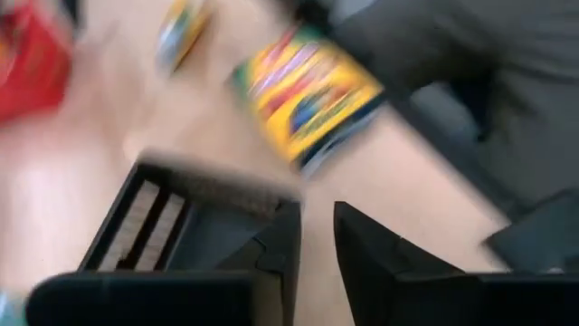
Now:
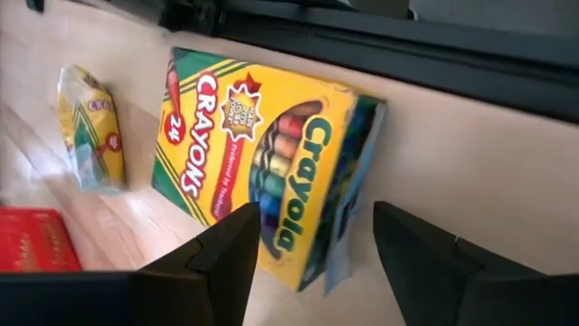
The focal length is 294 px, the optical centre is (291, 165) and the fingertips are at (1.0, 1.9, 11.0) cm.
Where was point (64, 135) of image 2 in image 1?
[169, 16]
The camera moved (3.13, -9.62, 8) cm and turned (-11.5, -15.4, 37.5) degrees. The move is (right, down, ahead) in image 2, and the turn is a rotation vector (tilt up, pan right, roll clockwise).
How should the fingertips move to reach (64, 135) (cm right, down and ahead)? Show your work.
Match in image 1: (169, 16)
Lens distortion: small
Corrected for the turn = (169, 16) rotated by (11.5, 15.4, -37.5) degrees = (162, 43)
Disparity in x = 162 - 64 = 98 px
Pixels from centre = 162 - 291 = -129 px
Depth = (focal length * move right - pixels from centre * move ahead) / disparity = (294 * 3.13 - (-129) * 8) / 98 = (920.22 - (-1032)) / 98 = 1952.22 / 98 = 19.9 cm
Right of the camera ~ -15.6 cm
Down from the camera ~ -2.1 cm
Offset = (right, down, depth) - fingertips = (-15.6, -2.1, 19.9) - (1.0, 1.9, 11.0) = (-16.6, -4.0, 8.9) cm
Would the fingertips close on that exact spot? no
